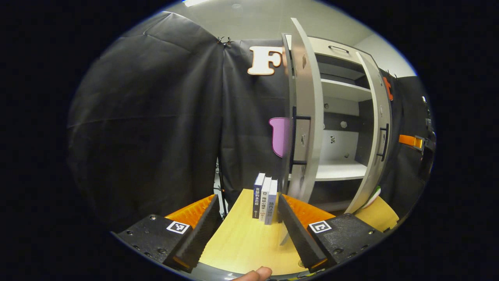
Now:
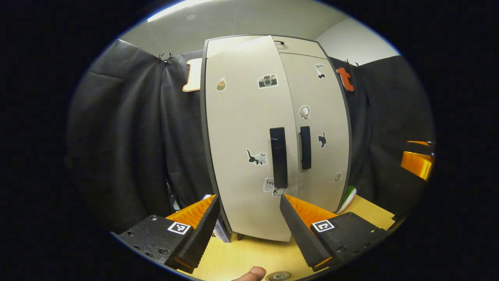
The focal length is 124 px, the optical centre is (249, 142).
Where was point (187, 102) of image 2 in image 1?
[250, 84]
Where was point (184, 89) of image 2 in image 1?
[249, 71]
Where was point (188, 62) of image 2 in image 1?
[251, 48]
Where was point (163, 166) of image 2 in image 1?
[218, 140]
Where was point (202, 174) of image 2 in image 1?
[254, 153]
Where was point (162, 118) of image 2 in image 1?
[223, 95]
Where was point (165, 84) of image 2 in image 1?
[227, 64]
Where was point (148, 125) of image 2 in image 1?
[211, 99]
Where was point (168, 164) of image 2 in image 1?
[223, 140]
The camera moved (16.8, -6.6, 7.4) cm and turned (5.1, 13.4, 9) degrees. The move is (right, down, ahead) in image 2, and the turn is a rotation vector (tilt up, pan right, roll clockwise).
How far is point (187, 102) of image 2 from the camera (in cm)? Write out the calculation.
Same point in image 1: (250, 84)
Lens distortion: too large to triangulate
Depth ≈ 69.0 cm
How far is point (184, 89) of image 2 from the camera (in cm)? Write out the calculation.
Same point in image 1: (249, 71)
Lens distortion: too large to triangulate
Depth ≈ 65.5 cm
